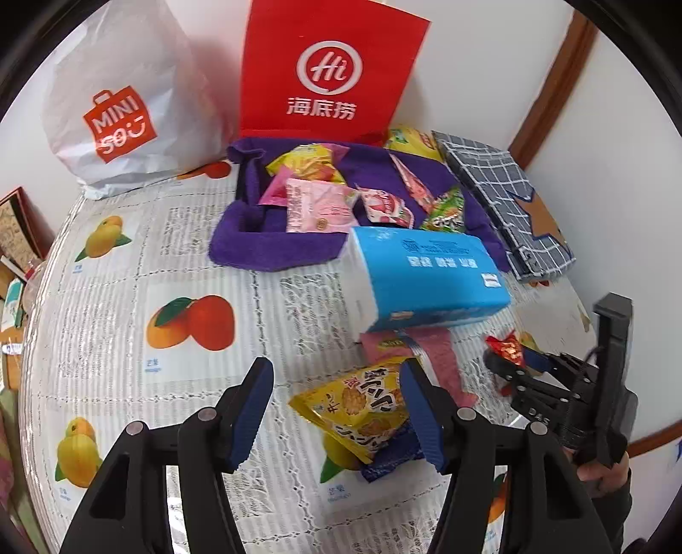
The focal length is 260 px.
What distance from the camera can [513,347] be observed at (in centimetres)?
22.1

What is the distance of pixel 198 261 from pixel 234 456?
21.4cm

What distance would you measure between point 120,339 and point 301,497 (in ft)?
0.650

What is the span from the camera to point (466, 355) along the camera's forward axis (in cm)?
24.0

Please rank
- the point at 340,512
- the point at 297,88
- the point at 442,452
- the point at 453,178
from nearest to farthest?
the point at 442,452 < the point at 340,512 < the point at 297,88 < the point at 453,178

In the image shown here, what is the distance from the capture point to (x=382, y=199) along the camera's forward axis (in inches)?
12.03

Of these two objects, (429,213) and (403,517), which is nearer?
(403,517)

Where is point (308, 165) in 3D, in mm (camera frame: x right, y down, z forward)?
(-28, -138, 251)

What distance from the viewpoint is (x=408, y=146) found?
392mm

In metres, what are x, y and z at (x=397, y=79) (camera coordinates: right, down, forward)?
(0.086, -0.303, 0.265)

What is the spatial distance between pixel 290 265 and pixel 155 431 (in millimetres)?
190

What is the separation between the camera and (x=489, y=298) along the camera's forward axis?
0.211 m

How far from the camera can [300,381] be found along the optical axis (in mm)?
196

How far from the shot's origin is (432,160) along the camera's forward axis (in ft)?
1.286

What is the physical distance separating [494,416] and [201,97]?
494 millimetres

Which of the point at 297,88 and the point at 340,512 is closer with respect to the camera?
the point at 340,512

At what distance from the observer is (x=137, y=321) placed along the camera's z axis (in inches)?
7.26
